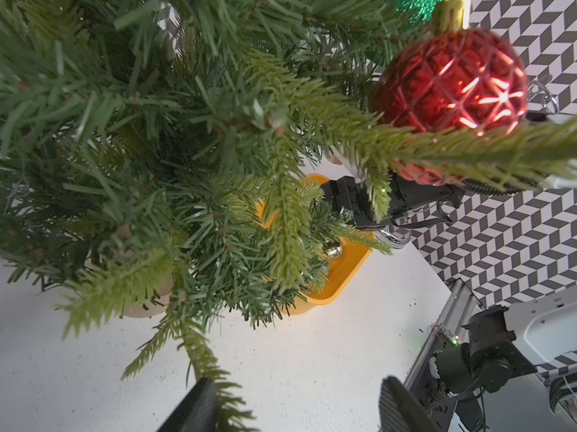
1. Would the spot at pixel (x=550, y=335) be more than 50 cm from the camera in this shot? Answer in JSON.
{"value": false}
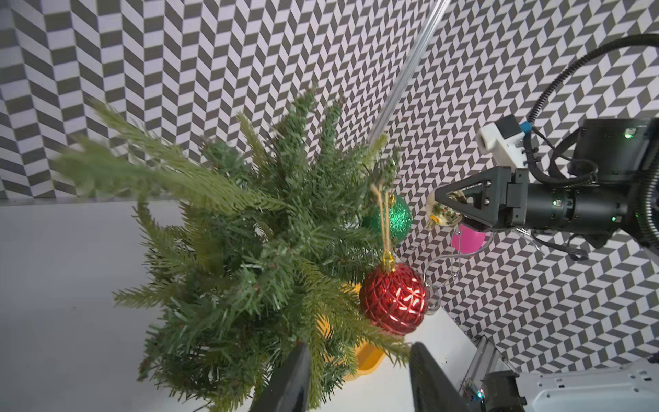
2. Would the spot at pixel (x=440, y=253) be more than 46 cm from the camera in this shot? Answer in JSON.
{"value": true}
